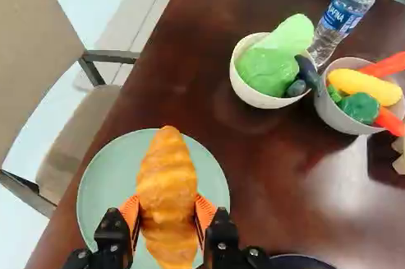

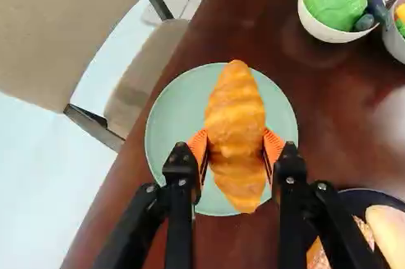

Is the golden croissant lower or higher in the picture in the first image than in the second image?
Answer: lower
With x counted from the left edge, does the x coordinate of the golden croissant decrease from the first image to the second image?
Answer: no
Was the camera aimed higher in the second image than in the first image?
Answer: no
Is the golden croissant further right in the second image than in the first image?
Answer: yes
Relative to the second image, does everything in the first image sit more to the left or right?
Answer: left
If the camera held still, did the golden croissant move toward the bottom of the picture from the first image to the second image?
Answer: no
